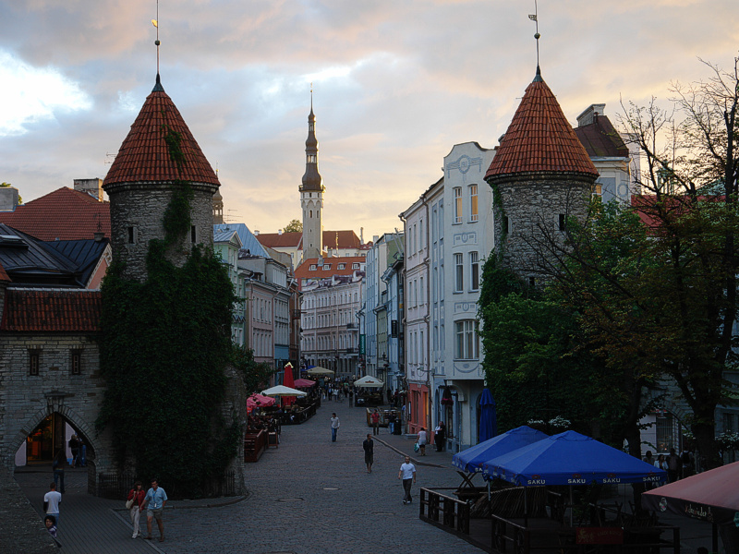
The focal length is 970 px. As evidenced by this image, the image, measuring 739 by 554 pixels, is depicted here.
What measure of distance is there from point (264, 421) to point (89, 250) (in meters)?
14.1

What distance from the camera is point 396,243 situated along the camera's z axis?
79.4m

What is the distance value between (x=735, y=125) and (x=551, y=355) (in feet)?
33.0

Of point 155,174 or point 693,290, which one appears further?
point 155,174

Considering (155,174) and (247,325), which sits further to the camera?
(247,325)

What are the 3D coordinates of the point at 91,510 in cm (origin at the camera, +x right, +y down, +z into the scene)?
(-791, 665, 2778)

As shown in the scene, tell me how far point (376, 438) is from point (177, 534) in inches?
1208

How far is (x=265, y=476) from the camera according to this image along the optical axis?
36.1m

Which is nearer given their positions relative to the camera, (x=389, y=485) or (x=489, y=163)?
(x=389, y=485)

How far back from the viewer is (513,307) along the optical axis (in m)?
31.1

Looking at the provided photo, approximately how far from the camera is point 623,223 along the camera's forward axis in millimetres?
25000

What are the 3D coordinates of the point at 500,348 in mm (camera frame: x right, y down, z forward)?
(4192, 2296, 31266)

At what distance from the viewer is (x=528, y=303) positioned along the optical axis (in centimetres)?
3070

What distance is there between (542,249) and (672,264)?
1430cm

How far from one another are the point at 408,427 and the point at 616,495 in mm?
27672

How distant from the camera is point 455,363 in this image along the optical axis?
4384 centimetres

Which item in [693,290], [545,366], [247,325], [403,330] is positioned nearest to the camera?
[693,290]

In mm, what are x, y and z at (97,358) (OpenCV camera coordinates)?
(-8643, 2597, 30969)

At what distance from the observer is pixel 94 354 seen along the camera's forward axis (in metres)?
31.0

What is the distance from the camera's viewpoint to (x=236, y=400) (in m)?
31.4

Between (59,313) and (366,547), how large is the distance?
47.0ft

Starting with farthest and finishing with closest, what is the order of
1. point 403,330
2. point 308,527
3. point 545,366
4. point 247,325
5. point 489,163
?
point 247,325, point 403,330, point 489,163, point 545,366, point 308,527

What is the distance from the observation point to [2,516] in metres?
18.9
